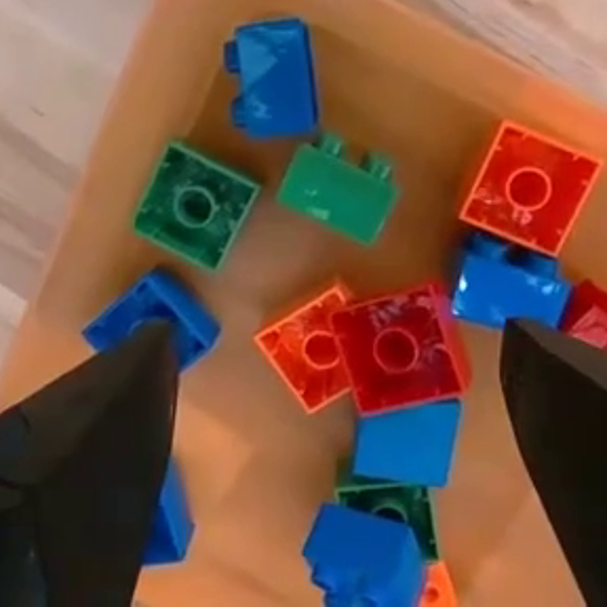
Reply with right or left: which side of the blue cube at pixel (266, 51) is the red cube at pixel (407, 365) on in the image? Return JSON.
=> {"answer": "right"}
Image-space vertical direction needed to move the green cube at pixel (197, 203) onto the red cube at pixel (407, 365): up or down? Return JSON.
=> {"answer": "down"}
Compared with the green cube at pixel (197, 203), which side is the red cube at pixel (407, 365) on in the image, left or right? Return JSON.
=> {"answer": "right"}
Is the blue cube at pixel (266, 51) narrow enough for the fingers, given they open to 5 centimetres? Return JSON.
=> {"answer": true}
